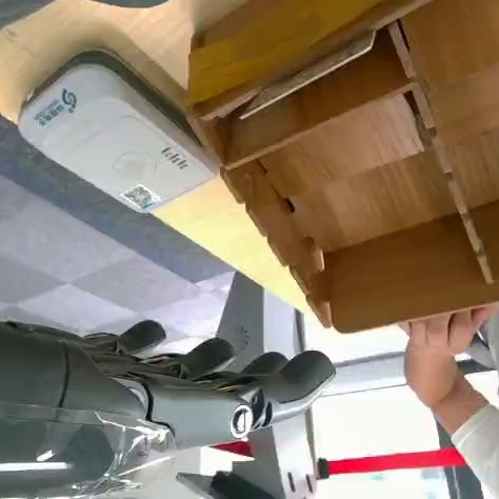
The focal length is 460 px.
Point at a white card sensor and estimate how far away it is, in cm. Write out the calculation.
Pixel: (118, 137)
Opposite edges: (48, 79), (186, 191)
Span in the image = sqrt((186 - 48)^2 + (191 - 79)^2) = 178 px
Real span: about 12.0 cm
Distance = focal length * real span / span in the image = 460 * 12.0 / 178 = 31.0 cm
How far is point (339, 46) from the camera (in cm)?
19.1
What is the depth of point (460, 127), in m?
0.231
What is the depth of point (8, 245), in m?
2.018
